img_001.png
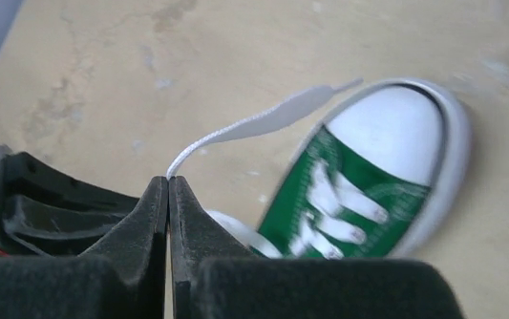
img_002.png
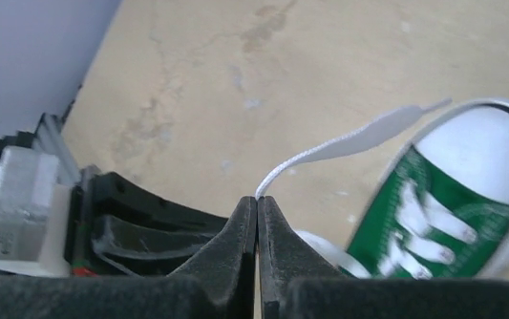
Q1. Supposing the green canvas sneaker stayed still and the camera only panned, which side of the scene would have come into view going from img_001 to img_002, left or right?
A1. left

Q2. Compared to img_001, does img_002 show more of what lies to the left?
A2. yes

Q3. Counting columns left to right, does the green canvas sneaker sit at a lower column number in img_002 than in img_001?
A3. no

